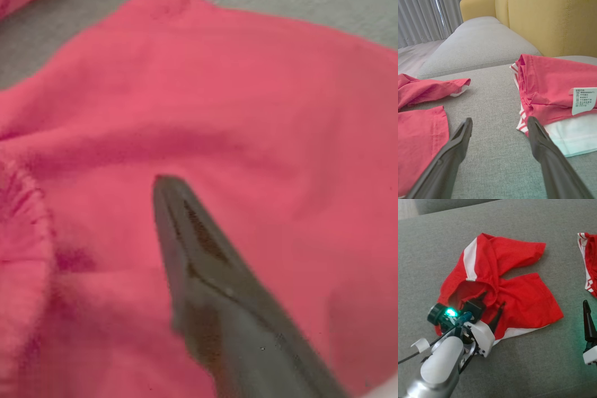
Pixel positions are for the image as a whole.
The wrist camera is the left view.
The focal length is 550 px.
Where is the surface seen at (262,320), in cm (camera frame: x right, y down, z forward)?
(0.8, 1.6, 8.1)

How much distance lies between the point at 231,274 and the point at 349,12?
17.4 cm

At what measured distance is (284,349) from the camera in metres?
0.08

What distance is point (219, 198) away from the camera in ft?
0.47

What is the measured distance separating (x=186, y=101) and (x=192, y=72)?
0.038 ft

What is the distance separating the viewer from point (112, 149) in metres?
0.14

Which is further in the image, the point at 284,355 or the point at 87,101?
the point at 87,101

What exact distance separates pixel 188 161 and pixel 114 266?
37 mm

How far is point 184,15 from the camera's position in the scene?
0.627ft

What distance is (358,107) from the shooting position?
0.17m

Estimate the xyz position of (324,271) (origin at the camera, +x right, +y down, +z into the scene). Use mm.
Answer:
(26, 16, 135)

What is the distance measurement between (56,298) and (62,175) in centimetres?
3.6

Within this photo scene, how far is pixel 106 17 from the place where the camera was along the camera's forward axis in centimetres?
18.2

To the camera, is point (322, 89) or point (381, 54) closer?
point (322, 89)

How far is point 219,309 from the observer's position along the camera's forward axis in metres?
0.08

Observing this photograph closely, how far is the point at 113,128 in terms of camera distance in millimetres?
142

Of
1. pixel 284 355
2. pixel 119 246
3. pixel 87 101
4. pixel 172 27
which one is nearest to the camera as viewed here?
pixel 284 355
